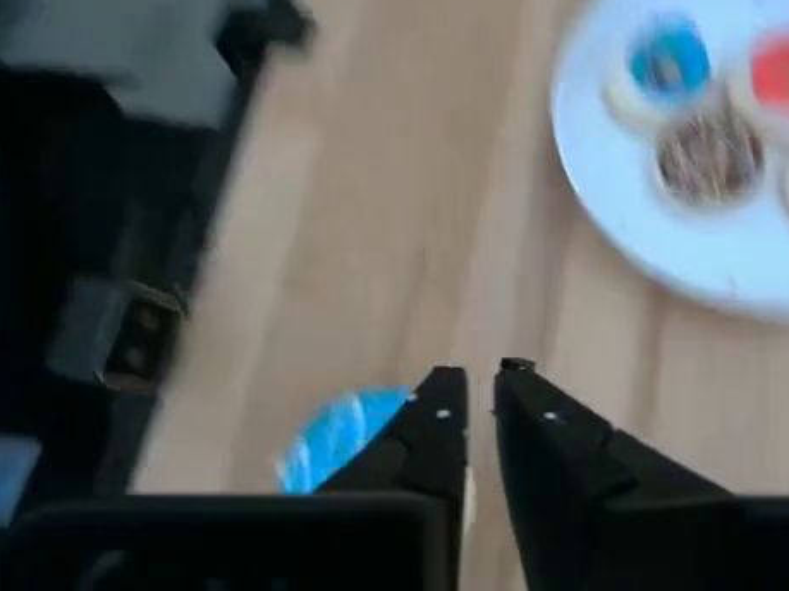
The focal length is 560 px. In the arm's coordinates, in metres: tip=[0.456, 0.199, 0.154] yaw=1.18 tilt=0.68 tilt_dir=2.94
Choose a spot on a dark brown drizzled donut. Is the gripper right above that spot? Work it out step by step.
Dark brown drizzled donut: at (710, 146)
Where the gripper would land: (501, 425)
Gap right in the picture ≈ 0.102 m
Gap up in the picture ≈ 0.122 m
Picture right, in the arm's axes = (cos(yaw), sin(yaw)) = (cos(1.18), sin(1.18)) = (0.381, 0.925)
Picture up, in the arm's axes = (-sin(yaw), cos(yaw)) = (-0.925, 0.381)
Move = gap right × picture right + gap up × picture up = 0.102 × (0.381, 0.925) + 0.122 × (-0.925, 0.381) = (-0.074, 0.141) m
New position = tip + move = (0.456, 0.199) + (-0.074, 0.141) = (0.382, 0.340) m
Length of the move = √((-0.074)² + 0.141²) = 0.159 m
Lined up (within 0.02 m)? 0.159 ≥ 0.02, so no
